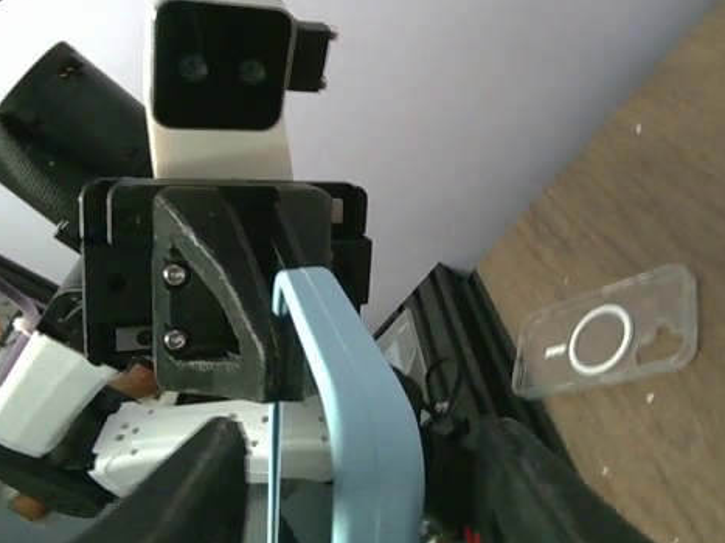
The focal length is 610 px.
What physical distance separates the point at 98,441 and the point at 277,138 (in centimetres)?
37.8

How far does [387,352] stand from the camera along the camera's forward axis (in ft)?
2.350

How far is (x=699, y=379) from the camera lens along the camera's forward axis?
370 millimetres

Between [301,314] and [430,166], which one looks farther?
[430,166]

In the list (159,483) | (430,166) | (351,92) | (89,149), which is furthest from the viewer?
(430,166)

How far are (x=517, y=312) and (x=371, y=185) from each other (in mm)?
225

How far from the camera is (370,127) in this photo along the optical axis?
2.096 ft

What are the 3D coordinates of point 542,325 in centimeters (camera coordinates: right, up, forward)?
(15.0, -4.4, 51.2)

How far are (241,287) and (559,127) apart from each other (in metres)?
0.580

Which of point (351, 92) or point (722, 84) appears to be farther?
point (351, 92)

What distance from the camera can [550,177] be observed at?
685mm

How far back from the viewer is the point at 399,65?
60.5cm

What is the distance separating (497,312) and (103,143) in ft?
1.357

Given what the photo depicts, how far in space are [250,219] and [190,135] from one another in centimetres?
3.3

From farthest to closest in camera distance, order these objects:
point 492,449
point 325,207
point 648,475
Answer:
point 648,475 > point 325,207 > point 492,449

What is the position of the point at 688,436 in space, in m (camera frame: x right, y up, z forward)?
(0.189, -0.096, 0.358)

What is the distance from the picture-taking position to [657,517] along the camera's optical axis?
0.352 metres

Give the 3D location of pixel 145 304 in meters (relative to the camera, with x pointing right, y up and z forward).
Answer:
(-0.076, -0.012, 0.212)

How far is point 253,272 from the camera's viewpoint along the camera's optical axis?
0.516 ft

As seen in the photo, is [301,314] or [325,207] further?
[325,207]

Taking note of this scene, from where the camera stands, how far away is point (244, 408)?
0.442 metres

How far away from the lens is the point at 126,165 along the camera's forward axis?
0.843 ft

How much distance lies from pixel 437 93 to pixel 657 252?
283mm
